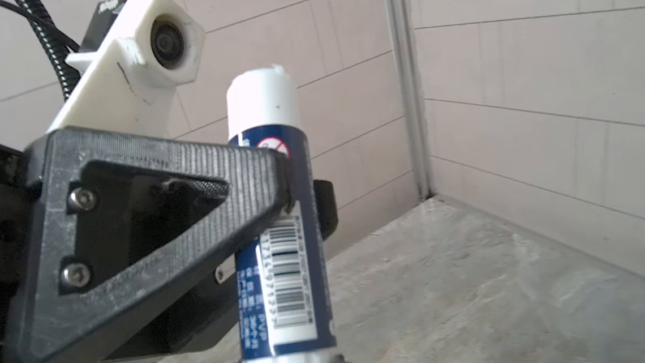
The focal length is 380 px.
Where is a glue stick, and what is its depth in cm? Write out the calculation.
Location: (287, 322)
Endpoints: (239, 252), (321, 245)
Apparent size = √((321 - 239)² + (252 - 245)²) = 82 px
Actual size ≈ 2.1 cm
Depth = focal length · actual size / apparent size = 380 · 2.1 / 82 = 9.7 cm
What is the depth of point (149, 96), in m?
0.178
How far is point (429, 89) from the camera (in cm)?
76.6
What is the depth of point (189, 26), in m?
0.179
